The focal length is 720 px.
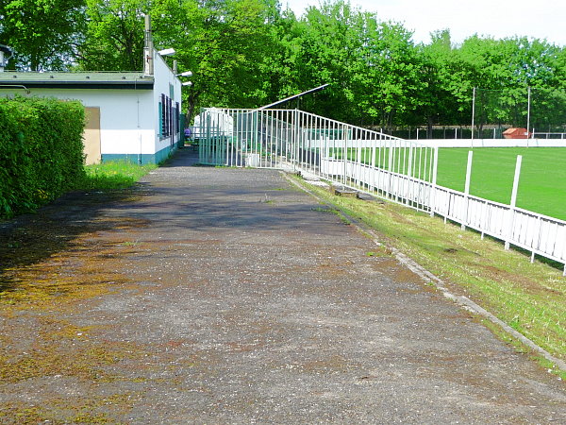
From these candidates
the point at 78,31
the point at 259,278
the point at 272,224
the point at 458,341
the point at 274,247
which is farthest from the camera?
the point at 78,31

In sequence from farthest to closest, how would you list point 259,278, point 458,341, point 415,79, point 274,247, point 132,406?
point 415,79 > point 274,247 > point 259,278 > point 458,341 > point 132,406

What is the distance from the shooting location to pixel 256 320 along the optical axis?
6.45m

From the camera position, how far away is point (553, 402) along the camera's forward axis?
466 cm

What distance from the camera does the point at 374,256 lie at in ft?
31.8

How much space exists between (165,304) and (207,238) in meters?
3.91

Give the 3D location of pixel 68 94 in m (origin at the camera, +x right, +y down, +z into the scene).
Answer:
(-7.75, -4.24, 26.00)

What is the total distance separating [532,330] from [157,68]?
950 inches

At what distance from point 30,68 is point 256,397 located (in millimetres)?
53606

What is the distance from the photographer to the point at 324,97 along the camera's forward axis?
7006cm

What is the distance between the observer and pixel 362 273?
8.59 m

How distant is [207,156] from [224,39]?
30.8 metres

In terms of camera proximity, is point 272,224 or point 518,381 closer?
point 518,381

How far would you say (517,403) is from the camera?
15.3ft

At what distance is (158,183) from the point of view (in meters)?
20.1

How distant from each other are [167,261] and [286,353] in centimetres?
384

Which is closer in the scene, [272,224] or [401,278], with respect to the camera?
[401,278]

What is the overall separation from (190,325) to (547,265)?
8311 millimetres

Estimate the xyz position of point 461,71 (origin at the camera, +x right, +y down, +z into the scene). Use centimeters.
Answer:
(1963, -1548, 7900)

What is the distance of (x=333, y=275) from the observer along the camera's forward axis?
845cm

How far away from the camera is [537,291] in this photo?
9930 millimetres

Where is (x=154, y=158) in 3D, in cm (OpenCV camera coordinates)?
(-494, -208, 2758)

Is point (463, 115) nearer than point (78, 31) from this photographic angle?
No
